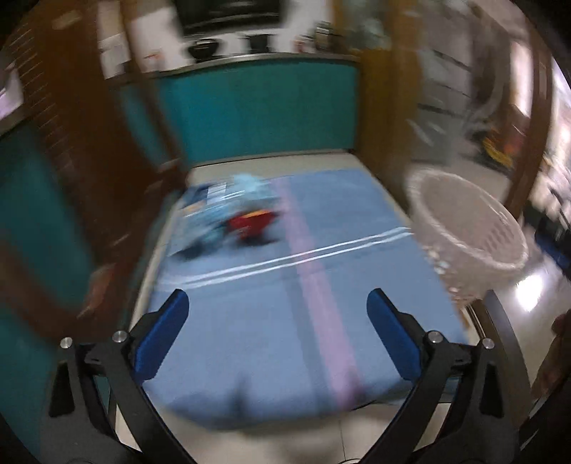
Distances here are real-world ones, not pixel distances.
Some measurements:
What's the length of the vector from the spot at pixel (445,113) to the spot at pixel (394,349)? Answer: roughly 97.3 centimeters
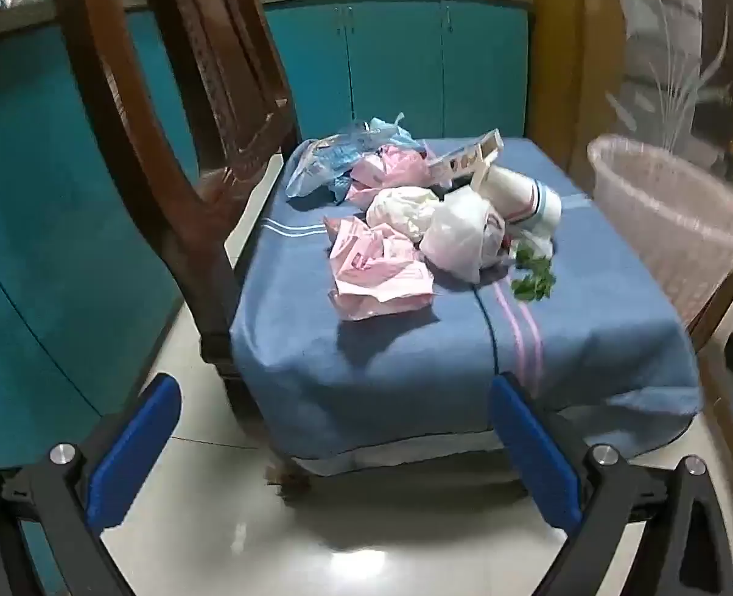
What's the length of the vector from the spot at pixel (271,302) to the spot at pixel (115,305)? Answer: roughly 53.5 centimeters
